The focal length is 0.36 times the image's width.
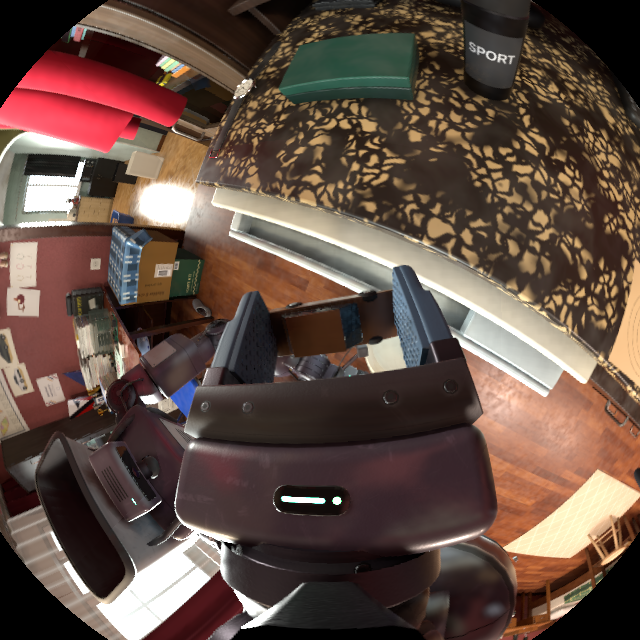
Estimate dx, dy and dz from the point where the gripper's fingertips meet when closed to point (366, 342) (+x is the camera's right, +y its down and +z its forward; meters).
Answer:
(0.022, 0.022, 0.002)

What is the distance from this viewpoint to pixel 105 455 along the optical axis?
0.22 m

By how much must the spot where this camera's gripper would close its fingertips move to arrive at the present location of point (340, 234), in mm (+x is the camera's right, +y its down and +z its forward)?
(14, -73, 81)

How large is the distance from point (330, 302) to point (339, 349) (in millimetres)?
27

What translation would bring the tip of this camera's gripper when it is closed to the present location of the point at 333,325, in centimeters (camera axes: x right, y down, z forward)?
(0.1, 1.2, -1.0)

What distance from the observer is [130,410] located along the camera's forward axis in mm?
391

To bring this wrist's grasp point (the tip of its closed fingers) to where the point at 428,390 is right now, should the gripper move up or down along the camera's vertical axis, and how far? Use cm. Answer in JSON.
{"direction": "down", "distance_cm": 2.9}

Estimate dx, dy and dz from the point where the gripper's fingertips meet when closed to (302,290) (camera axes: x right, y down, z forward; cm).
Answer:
(-10.3, -15.4, 113.9)

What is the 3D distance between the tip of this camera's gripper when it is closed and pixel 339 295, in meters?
1.06

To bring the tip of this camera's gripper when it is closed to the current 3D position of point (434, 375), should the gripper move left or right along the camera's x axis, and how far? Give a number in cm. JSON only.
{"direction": "right", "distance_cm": 2.7}

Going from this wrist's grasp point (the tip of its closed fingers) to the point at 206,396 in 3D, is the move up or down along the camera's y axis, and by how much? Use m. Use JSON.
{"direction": "down", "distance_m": 0.037}

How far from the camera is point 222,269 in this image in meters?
1.53

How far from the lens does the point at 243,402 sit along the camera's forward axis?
0.225 feet

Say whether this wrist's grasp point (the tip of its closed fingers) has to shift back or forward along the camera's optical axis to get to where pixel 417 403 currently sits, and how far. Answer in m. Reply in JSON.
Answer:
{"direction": "back", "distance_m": 0.075}

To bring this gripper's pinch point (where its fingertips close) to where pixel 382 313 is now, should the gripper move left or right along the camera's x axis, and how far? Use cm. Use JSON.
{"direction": "right", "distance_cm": 3.0}

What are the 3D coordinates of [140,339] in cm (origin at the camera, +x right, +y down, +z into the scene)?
(-117.8, 12.8, 119.5)

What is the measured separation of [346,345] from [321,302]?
2.8cm

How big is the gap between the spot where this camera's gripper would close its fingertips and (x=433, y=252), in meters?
0.10

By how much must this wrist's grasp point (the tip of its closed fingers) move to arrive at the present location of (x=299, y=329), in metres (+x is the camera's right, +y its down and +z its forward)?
(-0.017, 0.014, -0.007)

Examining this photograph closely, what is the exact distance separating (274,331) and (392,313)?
7.1 cm
